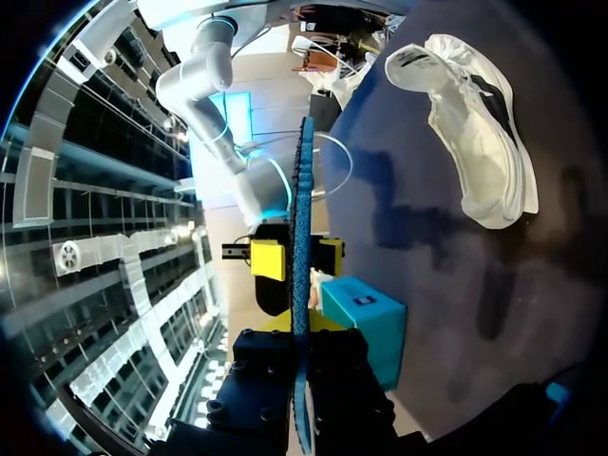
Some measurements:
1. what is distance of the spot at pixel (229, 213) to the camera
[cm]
Looks like 232.1 centimeters.
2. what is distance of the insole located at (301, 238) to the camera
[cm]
Looks like 8.6 centimeters.
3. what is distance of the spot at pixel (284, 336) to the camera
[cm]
Looks like 8.1 centimeters.
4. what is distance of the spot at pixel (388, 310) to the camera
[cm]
Looks like 42.7 centimeters.
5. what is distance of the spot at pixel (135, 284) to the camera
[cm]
Looks like 334.0 centimeters.
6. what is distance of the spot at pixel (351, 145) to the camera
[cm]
Looks like 64.7 centimeters.
